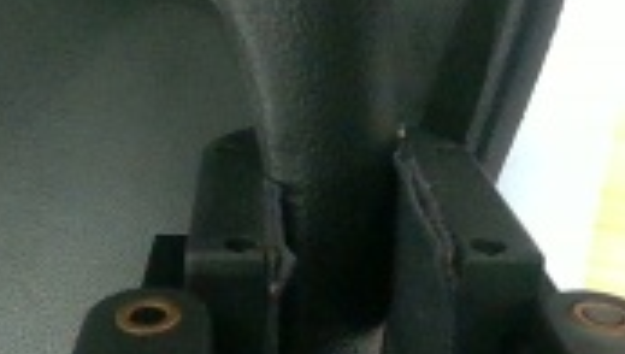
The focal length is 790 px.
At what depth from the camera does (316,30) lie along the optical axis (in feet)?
0.293

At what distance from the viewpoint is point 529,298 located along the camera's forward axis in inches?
3.05

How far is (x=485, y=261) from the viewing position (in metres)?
0.076

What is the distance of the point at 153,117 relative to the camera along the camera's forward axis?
0.161 meters

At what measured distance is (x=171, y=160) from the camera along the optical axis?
16.1 cm

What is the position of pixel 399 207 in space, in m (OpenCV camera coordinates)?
(0.010, 0.004, 0.097)

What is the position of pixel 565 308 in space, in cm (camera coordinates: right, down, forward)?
(2.3, 1.2, 7.5)

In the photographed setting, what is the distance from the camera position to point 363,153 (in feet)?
0.312

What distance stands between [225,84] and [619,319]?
102 mm

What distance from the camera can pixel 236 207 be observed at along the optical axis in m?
0.086

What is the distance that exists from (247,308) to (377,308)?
29 mm

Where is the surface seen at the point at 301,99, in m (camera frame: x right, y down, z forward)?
(-0.001, -0.009, 0.091)

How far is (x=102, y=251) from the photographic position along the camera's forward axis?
160 millimetres

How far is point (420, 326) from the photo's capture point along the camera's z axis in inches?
3.46

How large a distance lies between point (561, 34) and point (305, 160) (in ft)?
0.642
